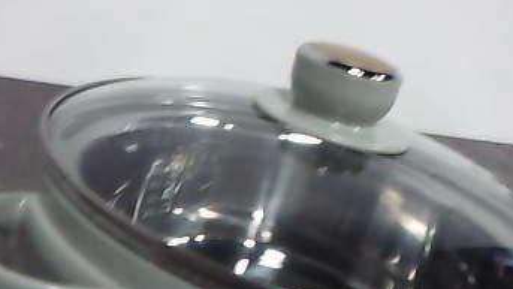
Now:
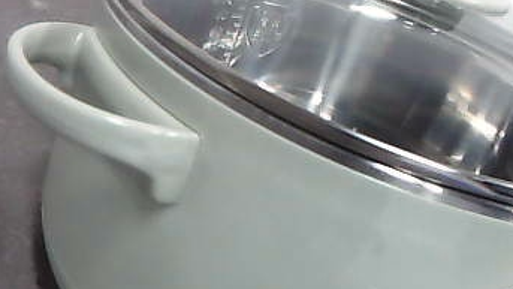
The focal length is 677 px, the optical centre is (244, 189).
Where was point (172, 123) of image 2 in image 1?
[107, 284]
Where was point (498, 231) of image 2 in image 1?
out of view
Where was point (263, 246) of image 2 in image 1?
out of view
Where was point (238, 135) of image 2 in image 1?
out of view
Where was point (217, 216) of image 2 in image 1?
out of view
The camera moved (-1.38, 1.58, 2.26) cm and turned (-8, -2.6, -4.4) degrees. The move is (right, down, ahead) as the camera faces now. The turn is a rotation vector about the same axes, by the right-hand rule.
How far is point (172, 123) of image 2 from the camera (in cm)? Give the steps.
Same point in image 1: (107, 284)
Lens distortion: small
Without the rotation = (107, 284) rotated by (8, 2.6, 4.4) degrees = (137, 179)
Shift in y = 179 - 123 = 56 px
Pixels from centre = 179 - 189 = -10 px
Depth = (focal length * move down - pixels from centre * move ahead) / shift = (677 * 1.58 - (-10) * 2.26) / 56 = (1069.66 - (-22.6)) / 56 = 1092.26 / 56 = 19.5 cm
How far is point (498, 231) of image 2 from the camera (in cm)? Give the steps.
Same point in image 1: out of view, so can't triangulate
Estimated depth ≈ 18.7 cm
